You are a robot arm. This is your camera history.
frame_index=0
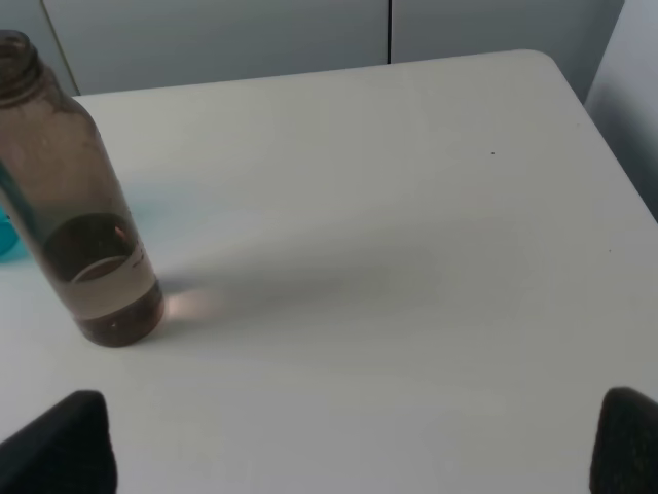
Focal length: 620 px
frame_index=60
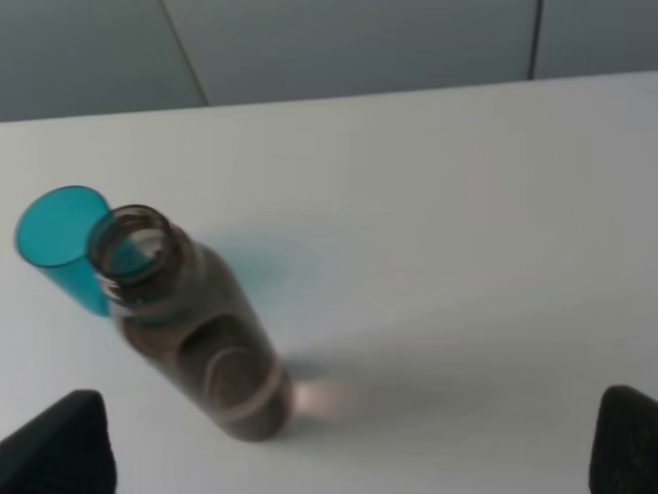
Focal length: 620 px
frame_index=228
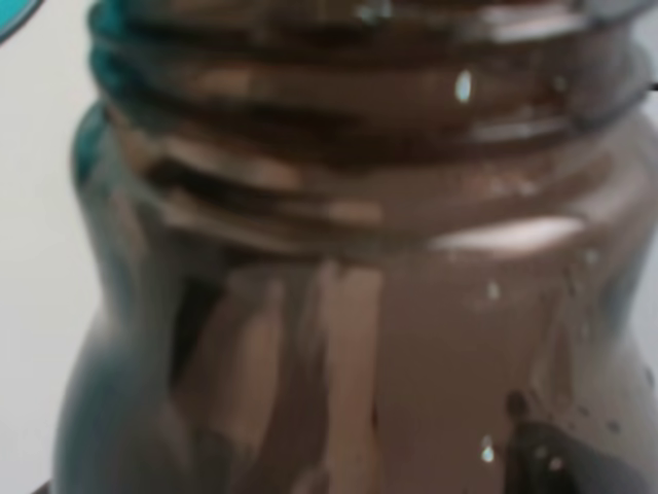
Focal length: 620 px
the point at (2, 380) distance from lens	220 mm.
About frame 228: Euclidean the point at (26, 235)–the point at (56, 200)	18 mm.
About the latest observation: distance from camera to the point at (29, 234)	221 mm.
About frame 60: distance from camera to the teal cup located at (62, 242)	490 mm.
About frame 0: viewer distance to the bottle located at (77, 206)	353 mm.
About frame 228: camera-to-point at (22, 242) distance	219 mm.
